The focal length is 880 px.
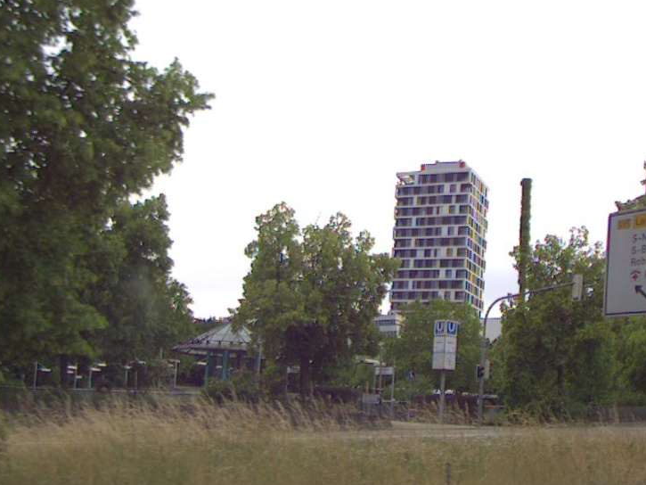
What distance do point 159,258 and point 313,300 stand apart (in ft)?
21.9

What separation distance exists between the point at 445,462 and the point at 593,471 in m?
2.70

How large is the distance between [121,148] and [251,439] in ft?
13.4

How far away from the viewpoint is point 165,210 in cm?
3139

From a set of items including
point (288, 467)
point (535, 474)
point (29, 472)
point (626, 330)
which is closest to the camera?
point (29, 472)

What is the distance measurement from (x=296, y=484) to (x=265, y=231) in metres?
27.4

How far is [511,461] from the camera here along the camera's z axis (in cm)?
1166

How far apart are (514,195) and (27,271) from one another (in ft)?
126

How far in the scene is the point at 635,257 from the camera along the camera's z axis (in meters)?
15.5

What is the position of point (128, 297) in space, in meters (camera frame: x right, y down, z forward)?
(-6.82, 1.84, 30.39)

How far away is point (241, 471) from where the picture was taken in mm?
10016

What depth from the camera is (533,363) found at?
147 ft

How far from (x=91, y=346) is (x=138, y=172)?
1928 mm

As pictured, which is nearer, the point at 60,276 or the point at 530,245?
the point at 60,276

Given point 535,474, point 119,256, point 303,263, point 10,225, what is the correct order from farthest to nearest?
point 303,263, point 119,256, point 535,474, point 10,225

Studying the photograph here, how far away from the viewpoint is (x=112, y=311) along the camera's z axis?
31.5 metres

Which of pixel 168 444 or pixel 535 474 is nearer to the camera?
pixel 168 444

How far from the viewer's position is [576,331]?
138 ft

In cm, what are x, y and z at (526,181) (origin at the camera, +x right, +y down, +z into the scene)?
(1015, -283, 4571)

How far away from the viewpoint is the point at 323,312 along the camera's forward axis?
122ft

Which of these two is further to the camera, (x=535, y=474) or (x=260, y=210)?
(x=260, y=210)

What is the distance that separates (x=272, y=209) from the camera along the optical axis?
3683 centimetres

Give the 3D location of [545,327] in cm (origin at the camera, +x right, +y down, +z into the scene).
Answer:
(1093, 410, 4381)
